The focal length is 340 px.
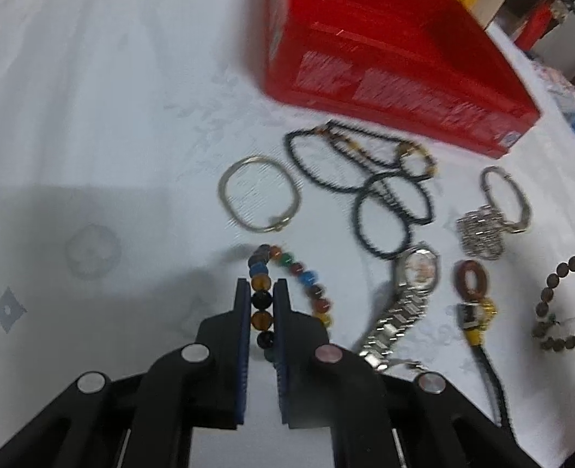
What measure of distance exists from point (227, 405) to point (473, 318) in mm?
181

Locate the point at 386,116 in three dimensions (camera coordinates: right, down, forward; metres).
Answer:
(0.077, -0.088, 0.238)

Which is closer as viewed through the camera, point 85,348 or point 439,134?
point 85,348

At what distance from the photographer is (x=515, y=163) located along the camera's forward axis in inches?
11.49

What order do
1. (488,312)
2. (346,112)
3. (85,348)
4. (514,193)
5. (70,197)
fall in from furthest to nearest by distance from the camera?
(514,193) > (346,112) > (488,312) > (70,197) > (85,348)

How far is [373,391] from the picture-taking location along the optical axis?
0.063 m

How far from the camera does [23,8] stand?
214 mm

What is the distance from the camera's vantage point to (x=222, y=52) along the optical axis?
0.237m

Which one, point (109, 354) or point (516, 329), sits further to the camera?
point (516, 329)

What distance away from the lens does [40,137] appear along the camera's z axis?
16.7cm

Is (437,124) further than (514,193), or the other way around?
(514,193)

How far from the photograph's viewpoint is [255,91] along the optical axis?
226 mm

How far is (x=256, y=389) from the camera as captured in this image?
14.7 centimetres

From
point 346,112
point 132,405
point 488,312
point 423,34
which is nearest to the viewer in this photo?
point 132,405

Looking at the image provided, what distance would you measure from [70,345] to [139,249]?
2.44 inches

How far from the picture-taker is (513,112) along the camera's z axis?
223 millimetres

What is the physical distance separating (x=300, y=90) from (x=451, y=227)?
0.476ft

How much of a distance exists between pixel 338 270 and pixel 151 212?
0.106 m

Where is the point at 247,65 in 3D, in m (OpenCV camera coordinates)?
(-0.030, -0.132, 0.237)

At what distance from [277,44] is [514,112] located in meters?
0.203

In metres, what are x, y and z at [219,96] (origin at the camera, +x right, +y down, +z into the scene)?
(-0.047, -0.096, 0.216)

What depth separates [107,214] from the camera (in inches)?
6.36

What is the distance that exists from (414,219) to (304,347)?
15.6 centimetres
